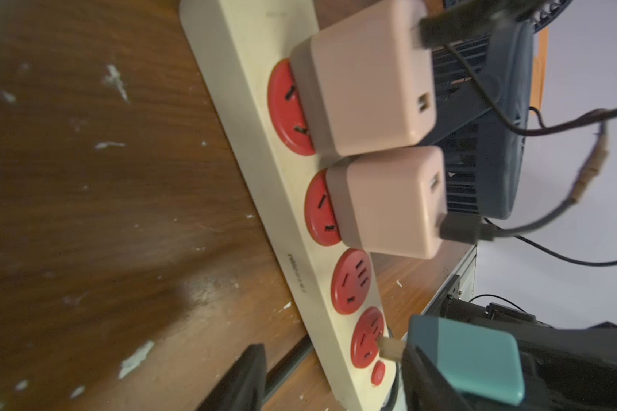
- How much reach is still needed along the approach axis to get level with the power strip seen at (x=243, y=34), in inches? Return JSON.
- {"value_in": 1.8}
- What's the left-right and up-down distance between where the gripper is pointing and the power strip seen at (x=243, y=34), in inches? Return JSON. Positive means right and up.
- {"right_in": -1.3, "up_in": 4.0}
